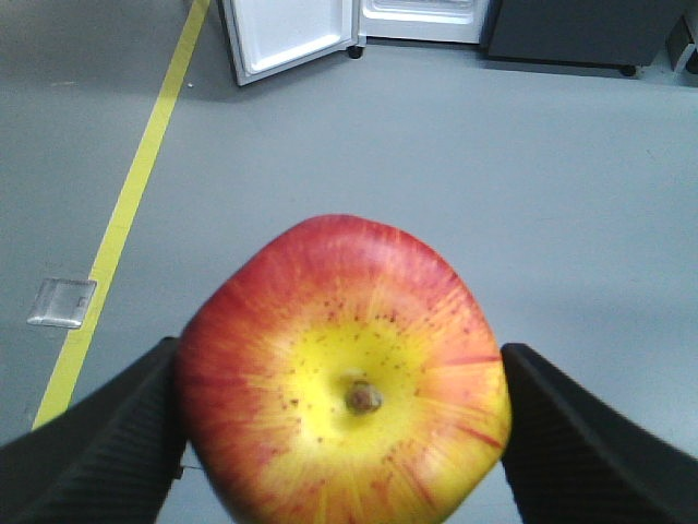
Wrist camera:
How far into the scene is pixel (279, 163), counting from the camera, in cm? It's roughly 142.2cm from the lens.
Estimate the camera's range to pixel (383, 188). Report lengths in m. It's 1.383m away.
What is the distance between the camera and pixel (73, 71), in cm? 159.9cm, roughly.
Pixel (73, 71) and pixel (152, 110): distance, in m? Estimated: 0.304m.
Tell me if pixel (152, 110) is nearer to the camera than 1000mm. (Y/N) N.
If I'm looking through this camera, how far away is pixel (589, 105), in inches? Estimated at 60.9in.
